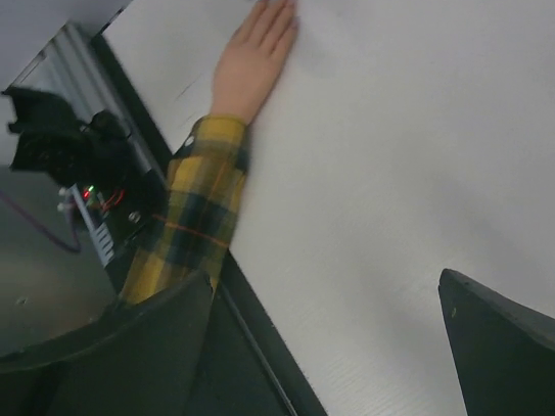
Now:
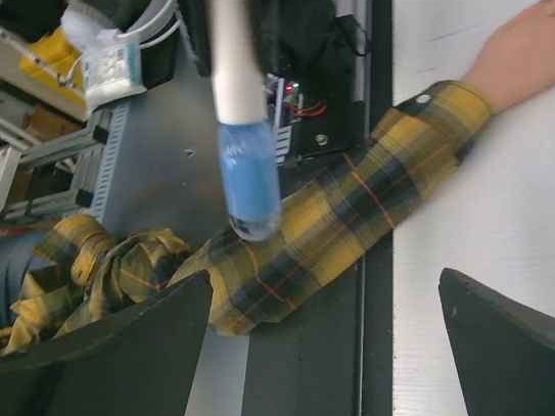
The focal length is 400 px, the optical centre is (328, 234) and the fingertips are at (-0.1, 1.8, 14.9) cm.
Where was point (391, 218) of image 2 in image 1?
[221, 240]
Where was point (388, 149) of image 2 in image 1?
[182, 191]
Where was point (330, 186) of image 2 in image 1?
[156, 245]
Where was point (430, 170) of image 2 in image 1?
[224, 188]
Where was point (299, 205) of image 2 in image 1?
[140, 276]
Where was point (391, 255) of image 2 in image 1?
[240, 271]
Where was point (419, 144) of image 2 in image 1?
[202, 174]
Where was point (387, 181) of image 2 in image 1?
[196, 214]
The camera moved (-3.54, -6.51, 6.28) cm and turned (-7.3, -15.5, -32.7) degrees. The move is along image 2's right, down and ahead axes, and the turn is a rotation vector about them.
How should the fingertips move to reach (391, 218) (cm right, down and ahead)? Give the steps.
Same point in image 1: (221, 240)
Lens distortion: small
Without the rotation = (221, 240) rotated by (7.3, 15.5, 32.7) degrees = (353, 164)
Parallax in y = 164 - 218 = -54 px
Pixels from centre = 164 - 234 = -70 px
Depth = (focal length * move down - pixels from centre * move ahead) / parallax = (400 * (-6.51) - (-70) * 6.28) / (-54) = (-2604 - (-439.6)) / (-54) = -2164.4 / (-54) = 40.1 cm
Right of the camera = (x - centre x) * depth / focal length = (391 - 328) * 40.1 / 400 = 6.3 cm
Down from the camera = (y - centre y) * depth / focal length = (218 - 234) * 40.1 / 400 = -1.6 cm
From the fingertips = (right, down, depth) - fingertips = (6.3, -1.6, 40.1) - (-0.1, 1.8, 14.9) = (6.4, -3.4, 25.2) cm
Is that point where the fingertips would close? no
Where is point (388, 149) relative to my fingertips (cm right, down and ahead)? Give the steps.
Same point in image 1: (182, 191)
Lens distortion: small
Without the rotation = (182, 191) rotated by (7.3, 15.5, 32.7) degrees = (347, 102)
Parallax in y = 102 - 149 = -47 px
Pixels from centre = 102 - 234 = -132 px
Depth = (focal length * move down - pixels from centre * move ahead) / parallax = (400 * (-6.51) - (-132) * 6.28) / (-47) = (-2604 - (-828.96)) / (-47) = -1775.04 / (-47) = 37.8 cm
Right of the camera = (x - centre x) * depth / focal length = (388 - 328) * 37.8 / 400 = 5.7 cm
Down from the camera = (y - centre y) * depth / focal length = (149 - 234) * 37.8 / 400 = -8.0 cm
From the fingertips = (right, down, depth) - fingertips = (5.7, -8.0, 37.8) - (-0.1, 1.8, 14.9) = (5.8, -9.8, 22.9) cm
Is that point where the fingertips would close? no
